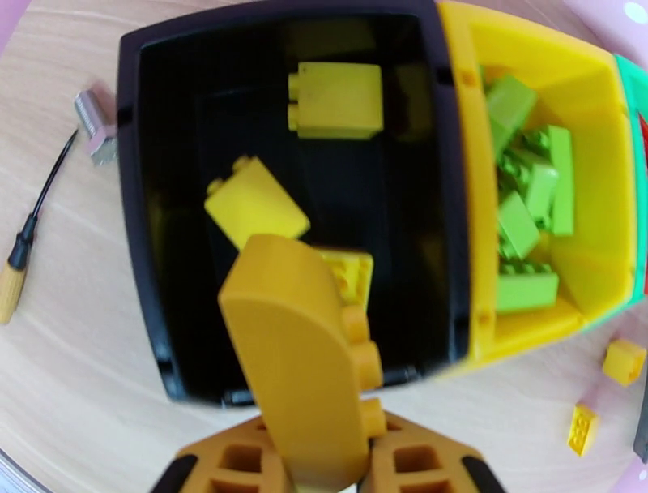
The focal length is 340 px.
What's the camera's distance to the point at (545,137) in inches? Number only.
6.2
Tell me the distance from the viewpoint to the point at (393,198). Answer in inches. Number only.
6.8
How distant is the point at (513,142) from the point at (506,52) in inches? Number only.
2.7
Who's closer to the camera, the point at (506,52) or the point at (513,142)?
point at (506,52)
Looking at this photo, would you say the point at (435,93) is nearer to the camera than the point at (336,242)? Write 1 for yes and 0 for no.
1
